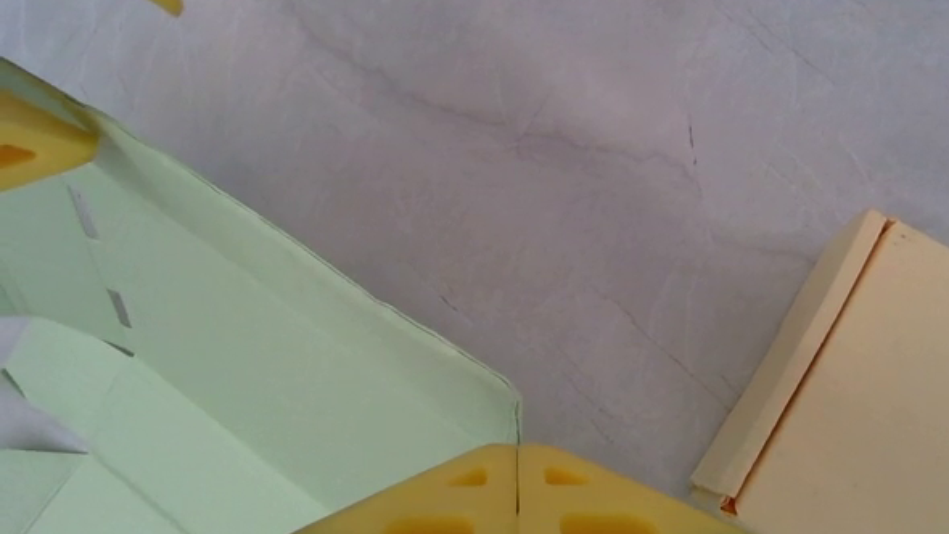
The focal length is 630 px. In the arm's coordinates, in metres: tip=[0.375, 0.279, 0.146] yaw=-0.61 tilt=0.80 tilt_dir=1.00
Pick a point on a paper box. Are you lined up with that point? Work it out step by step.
Paper box: pixel (242, 393)
Going straight down, the gripper lands at: (533, 470)
Offset right in the image ≈ -0.098 m
Offset up in the image ≈ 0.027 m
Image right, in the arm's axes = (cos(yaw), sin(yaw)) = (cos(-0.61), sin(-0.61)) = (0.820, -0.573)
Image up, in the arm's axes = (-sin(yaw), cos(yaw)) = (0.573, 0.820)
Move = offset right × image right + offset up × image up = -0.098 × (0.820, -0.573) + 0.027 × (0.573, 0.820) = (-0.065, 0.078) m
Target = tip + move = (0.375, 0.279) + (-0.065, 0.078) = (0.310, 0.357) m
Distance to move = √((-0.065)² + 0.078²) = 0.102 m
Lined up (within 0.02 m)? 0.102 ≥ 0.02, so no
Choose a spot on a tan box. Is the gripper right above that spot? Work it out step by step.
Tan box: pixel (870, 452)
Going straight down, the gripper lands at: (533, 470)
Offset right in the image ≈ 0.093 m
Offset up in the image ≈ 0.004 m
Image right, in the arm's axes = (cos(yaw), sin(yaw)) = (cos(-0.61), sin(-0.61)) = (0.820, -0.573)
Image up, in the arm's axes = (-sin(yaw), cos(yaw)) = (0.573, 0.820)
Move = offset right × image right + offset up × image up = 0.093 × (0.820, -0.573) + 0.004 × (0.573, 0.820) = (0.079, -0.050) m
Target = tip + move = (0.375, 0.279) + (0.079, -0.050) = (0.454, 0.229) m
Distance to move = √(0.079² + (-0.050)²) = 0.093 m
Lined up (within 0.02 m)? 0.093 ≥ 0.02, so no
